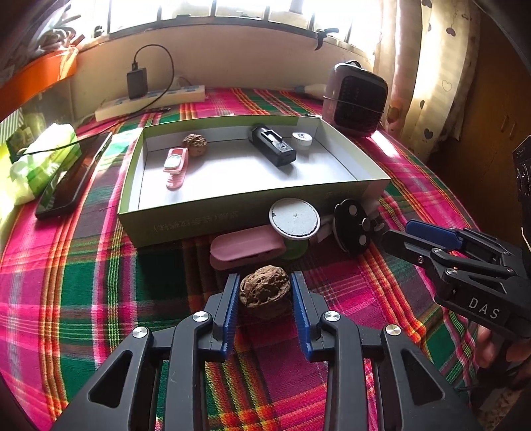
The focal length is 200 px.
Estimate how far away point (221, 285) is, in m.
0.12
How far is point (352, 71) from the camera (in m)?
0.24
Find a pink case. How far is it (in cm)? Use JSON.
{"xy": [255, 244], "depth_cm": 12.1}
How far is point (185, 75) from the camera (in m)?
0.39
